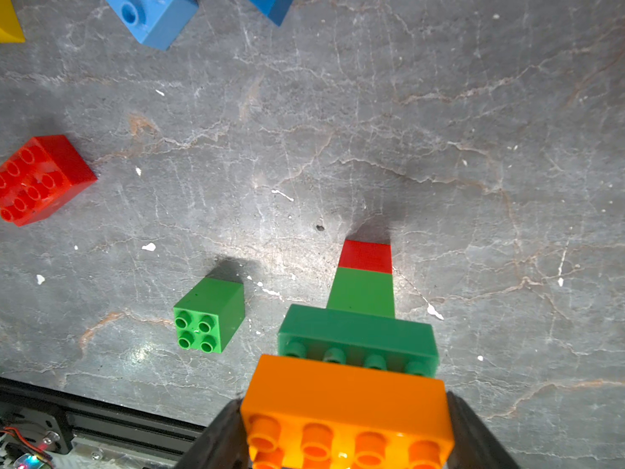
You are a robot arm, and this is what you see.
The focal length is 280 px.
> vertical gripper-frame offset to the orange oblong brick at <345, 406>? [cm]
Up 1.1 centimeters.
